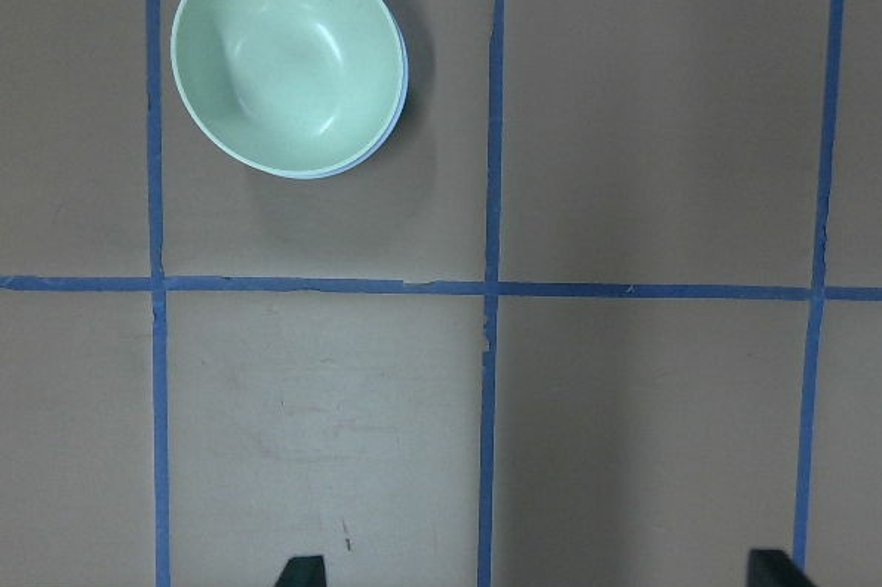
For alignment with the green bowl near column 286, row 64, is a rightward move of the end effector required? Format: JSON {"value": false}
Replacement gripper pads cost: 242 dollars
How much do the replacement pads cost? The replacement gripper pads cost 242 dollars.
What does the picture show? It shows a pale green bowl on a greyish surface marked with a grid of blue lines, seen from above.
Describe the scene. A pale green bowl, with a light blue rim showing beneath it, sits near the top left of a plain greyish surface. Blue lines divide the surface into a grid. Two dark gripper tips show at the bottom edge.
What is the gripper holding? The gripper doesn't appear to be holding anything.
